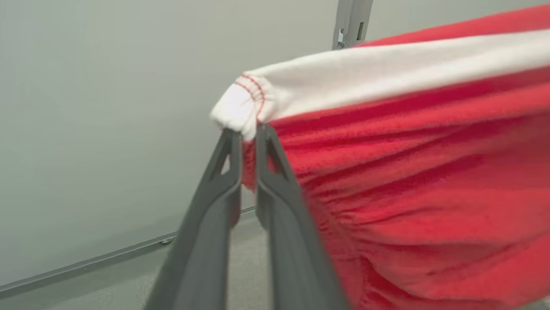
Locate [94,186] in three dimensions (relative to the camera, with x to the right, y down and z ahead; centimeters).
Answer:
(-32.9, 6.0, 54.6)

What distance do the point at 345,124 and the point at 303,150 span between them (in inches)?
0.76

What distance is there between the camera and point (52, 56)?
375 mm

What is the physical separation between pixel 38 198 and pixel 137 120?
0.782 feet

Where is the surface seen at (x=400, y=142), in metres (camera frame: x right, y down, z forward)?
(0.051, -0.006, 0.133)

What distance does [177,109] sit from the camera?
1.663 ft

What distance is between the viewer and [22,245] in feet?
1.840

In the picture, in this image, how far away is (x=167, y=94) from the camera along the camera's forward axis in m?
0.482

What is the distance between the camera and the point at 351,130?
12.5 cm

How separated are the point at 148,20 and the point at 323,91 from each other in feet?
1.227

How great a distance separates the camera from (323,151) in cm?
12.5

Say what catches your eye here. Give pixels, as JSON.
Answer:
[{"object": "red shorts", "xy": [456, 178]}]

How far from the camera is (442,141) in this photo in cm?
14.4

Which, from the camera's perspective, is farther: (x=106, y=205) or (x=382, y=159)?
(x=106, y=205)

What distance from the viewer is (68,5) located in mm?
343

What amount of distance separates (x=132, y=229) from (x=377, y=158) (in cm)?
64.4

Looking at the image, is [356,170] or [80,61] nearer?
[356,170]

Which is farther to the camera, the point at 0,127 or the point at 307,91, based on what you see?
the point at 0,127
